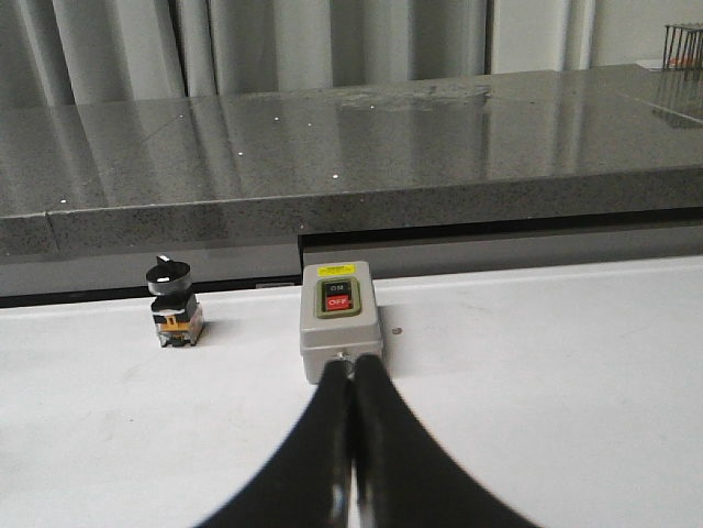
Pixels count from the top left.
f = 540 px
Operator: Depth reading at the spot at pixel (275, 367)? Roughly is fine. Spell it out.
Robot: seventeen inches
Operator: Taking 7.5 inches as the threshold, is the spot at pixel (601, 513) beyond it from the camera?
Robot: yes
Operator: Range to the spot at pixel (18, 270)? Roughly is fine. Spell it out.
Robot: twenty-one inches
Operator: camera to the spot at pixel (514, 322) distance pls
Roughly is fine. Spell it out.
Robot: eighteen inches
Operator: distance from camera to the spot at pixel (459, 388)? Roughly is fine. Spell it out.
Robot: fifteen inches
